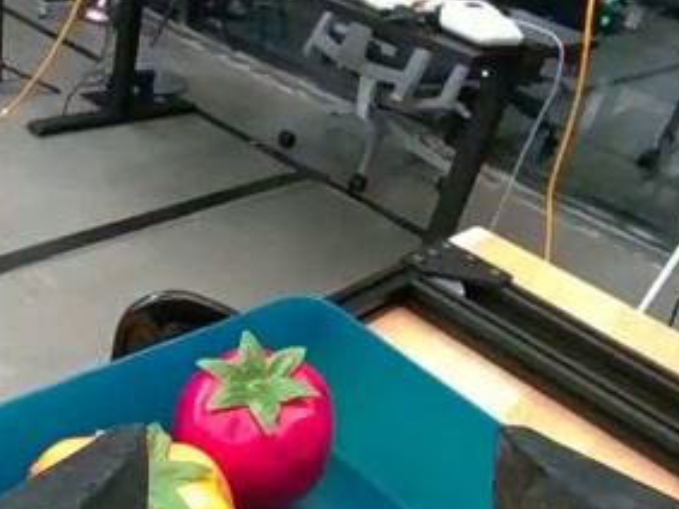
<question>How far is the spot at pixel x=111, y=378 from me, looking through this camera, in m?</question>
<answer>0.3</answer>
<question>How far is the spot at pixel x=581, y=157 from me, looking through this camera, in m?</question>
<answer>3.3</answer>
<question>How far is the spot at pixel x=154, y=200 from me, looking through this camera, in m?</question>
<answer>2.4</answer>
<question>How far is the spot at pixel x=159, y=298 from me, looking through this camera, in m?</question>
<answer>0.4</answer>
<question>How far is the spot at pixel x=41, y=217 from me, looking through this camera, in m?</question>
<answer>2.1</answer>
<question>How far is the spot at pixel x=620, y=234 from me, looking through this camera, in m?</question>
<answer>3.1</answer>
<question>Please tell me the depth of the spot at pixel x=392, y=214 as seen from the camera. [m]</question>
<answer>2.8</answer>
